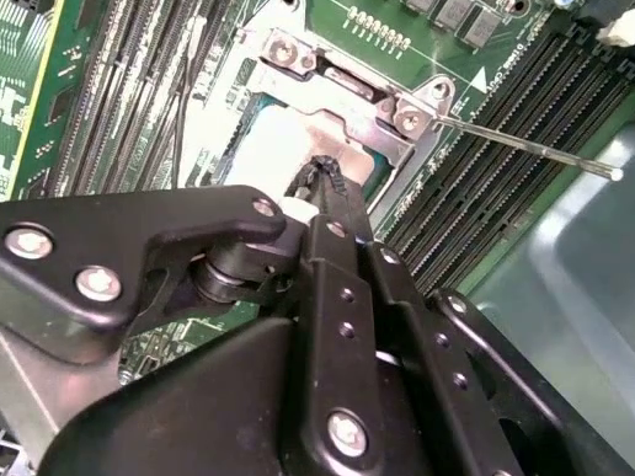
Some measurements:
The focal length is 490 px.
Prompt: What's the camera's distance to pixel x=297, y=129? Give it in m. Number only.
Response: 0.161

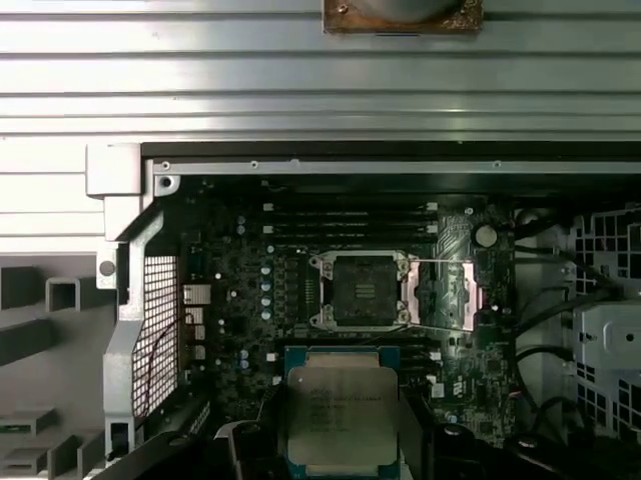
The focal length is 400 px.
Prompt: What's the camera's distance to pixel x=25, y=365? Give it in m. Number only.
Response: 0.383

